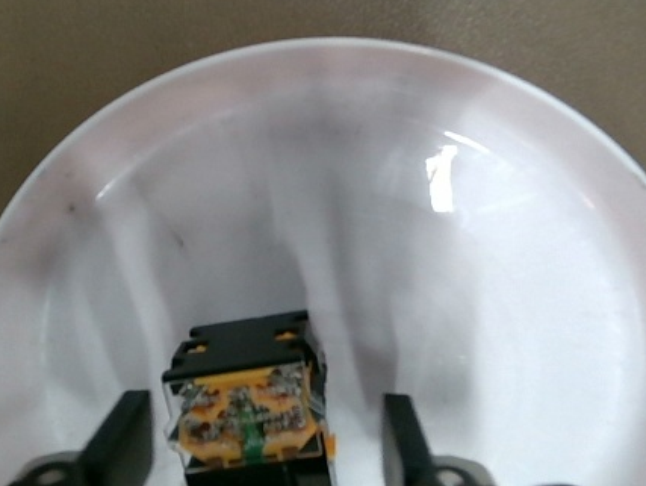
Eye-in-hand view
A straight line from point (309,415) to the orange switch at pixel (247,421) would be 14mm long.
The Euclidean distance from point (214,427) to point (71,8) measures 103mm.
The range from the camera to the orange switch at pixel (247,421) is 135mm.
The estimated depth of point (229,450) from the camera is 135mm.
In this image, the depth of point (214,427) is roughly 135mm.
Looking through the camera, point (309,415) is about 135mm away.
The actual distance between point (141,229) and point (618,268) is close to 116mm.
